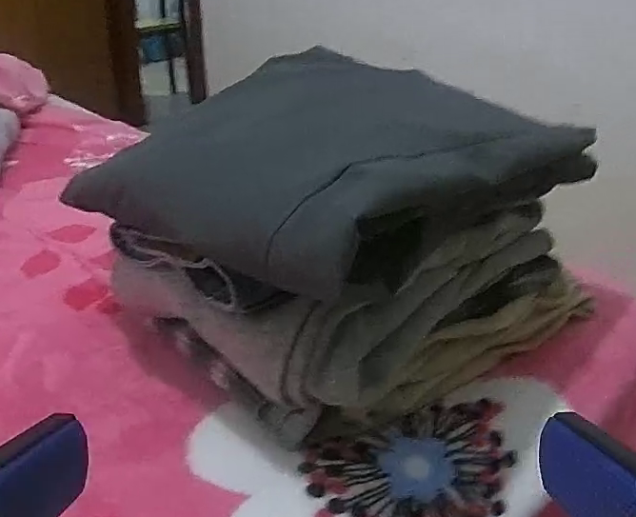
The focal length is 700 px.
How do the spot at (575, 292) and the spot at (242, 314) compare, which is closer to the camera? Answer: The spot at (242, 314)
what is distance between the spot at (575, 292) and the spot at (517, 384)
Report lengths in mm. Answer: 94 mm
What's the depth of the spot at (89, 500) in this frame? Report lengths in mm. Answer: 360 mm
